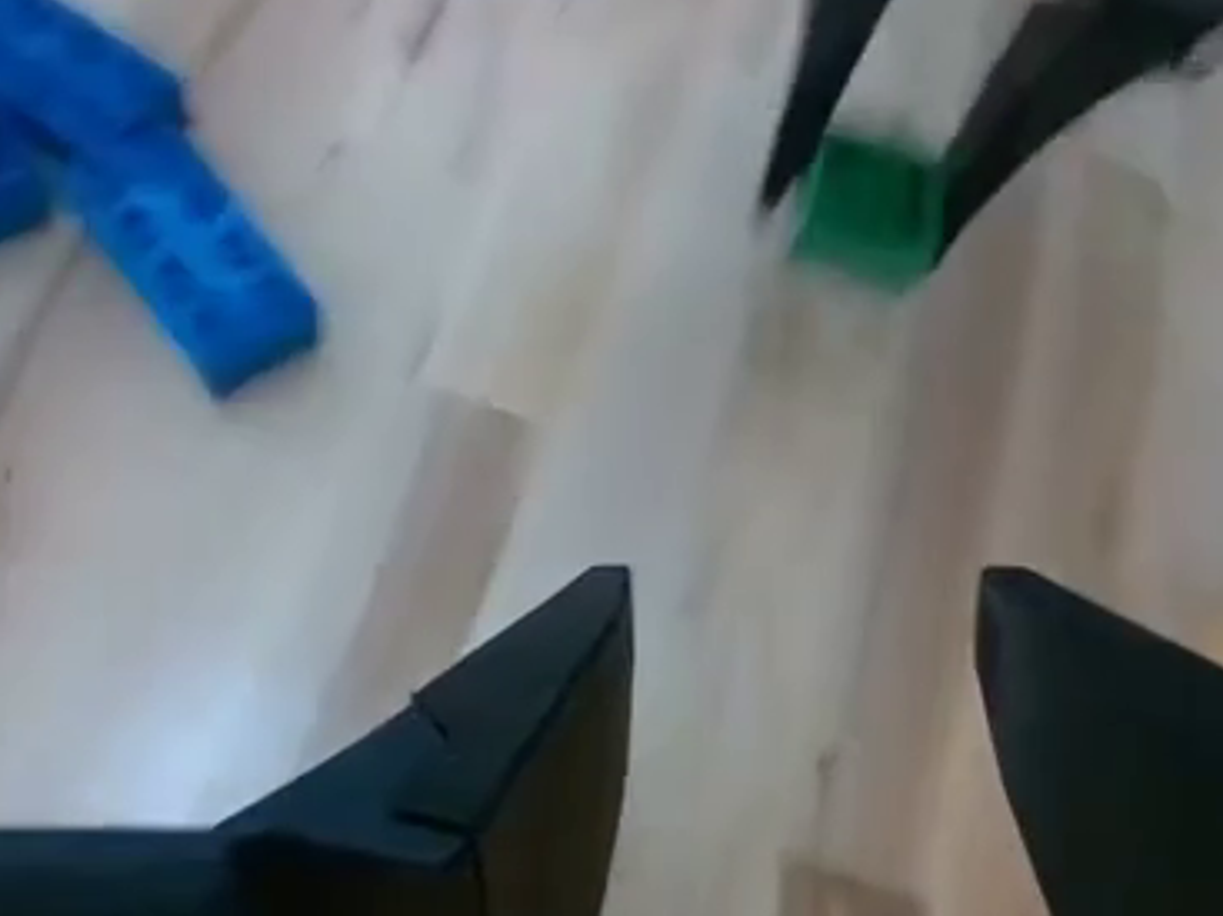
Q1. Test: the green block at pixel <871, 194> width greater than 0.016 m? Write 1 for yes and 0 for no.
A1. 1

